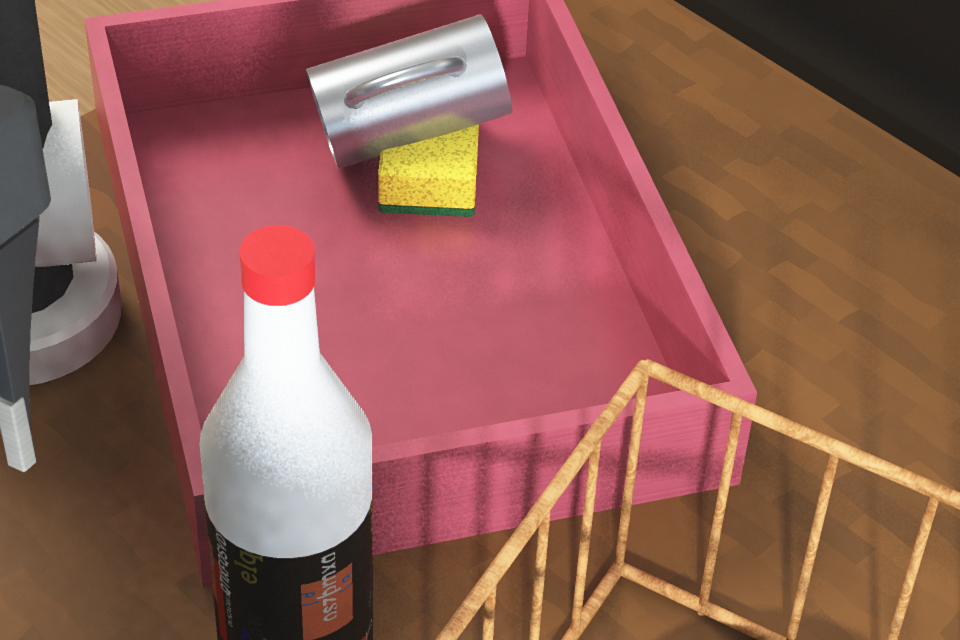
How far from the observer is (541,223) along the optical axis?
1.298 m

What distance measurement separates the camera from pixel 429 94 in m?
1.272

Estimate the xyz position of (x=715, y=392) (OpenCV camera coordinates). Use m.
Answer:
(0.111, 0.034, 0.982)

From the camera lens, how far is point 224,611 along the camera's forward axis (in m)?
0.975

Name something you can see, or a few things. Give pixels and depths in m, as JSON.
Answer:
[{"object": "mug", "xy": [410, 90], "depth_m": 1.270}]

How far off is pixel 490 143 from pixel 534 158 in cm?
3.1

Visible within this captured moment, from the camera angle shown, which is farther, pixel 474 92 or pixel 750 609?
pixel 474 92

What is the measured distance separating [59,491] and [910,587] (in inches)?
18.03

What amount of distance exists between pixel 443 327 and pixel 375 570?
182 millimetres

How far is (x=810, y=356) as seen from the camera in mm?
1229

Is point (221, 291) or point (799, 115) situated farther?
point (799, 115)

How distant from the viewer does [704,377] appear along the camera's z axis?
1.152m

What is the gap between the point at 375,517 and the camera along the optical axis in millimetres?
1093

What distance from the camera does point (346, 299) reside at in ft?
4.085

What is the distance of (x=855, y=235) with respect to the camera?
130.4 cm

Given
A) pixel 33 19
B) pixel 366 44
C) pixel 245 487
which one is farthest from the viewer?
pixel 366 44

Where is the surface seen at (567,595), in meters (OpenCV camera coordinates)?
(0.046, 0.145, 1.100)

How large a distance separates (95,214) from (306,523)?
447 mm
